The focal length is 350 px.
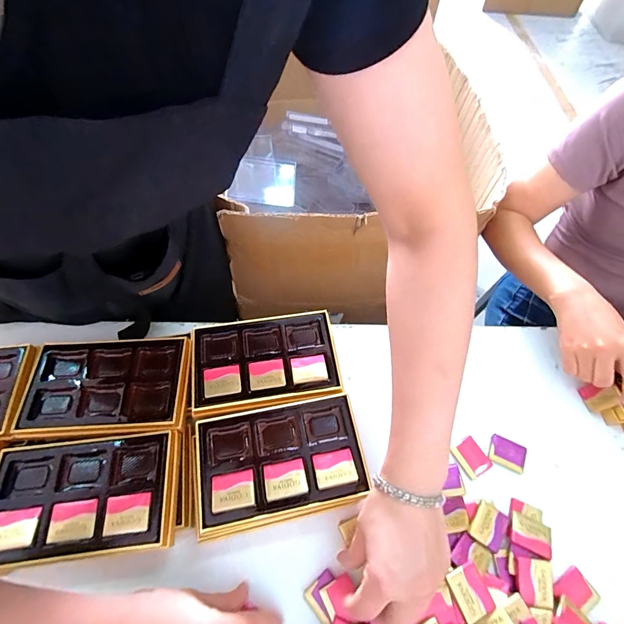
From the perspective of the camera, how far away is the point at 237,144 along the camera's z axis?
22.5 centimetres

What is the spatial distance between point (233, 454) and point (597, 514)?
1.323 feet

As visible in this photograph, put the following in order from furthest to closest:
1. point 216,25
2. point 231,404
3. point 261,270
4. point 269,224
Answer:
point 261,270
point 269,224
point 231,404
point 216,25

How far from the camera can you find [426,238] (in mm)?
261

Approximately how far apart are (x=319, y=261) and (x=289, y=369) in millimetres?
214

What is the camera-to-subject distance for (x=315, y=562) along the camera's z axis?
362 millimetres

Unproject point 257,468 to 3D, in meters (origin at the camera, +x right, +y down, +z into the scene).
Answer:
(-0.053, 0.154, 0.349)

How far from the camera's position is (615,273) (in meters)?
0.60

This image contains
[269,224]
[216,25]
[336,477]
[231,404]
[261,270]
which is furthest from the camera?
[261,270]

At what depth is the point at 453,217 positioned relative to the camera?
0.25 m

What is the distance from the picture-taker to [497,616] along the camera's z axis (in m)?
0.32

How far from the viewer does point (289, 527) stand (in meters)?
0.38

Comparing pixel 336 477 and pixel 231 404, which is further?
pixel 231 404

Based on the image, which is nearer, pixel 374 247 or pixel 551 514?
pixel 551 514

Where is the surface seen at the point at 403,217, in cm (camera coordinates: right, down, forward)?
(6.9, -7.2, 26.9)

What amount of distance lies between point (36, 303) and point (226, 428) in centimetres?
25.8

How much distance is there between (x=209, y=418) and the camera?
1.227 ft

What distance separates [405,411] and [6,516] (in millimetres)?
371

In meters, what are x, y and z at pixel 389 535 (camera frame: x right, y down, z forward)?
(0.059, 0.170, 0.269)

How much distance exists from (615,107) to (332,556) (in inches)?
25.02

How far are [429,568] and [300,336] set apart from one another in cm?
25.2

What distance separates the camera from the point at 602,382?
413mm

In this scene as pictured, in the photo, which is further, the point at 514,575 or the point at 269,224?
the point at 269,224
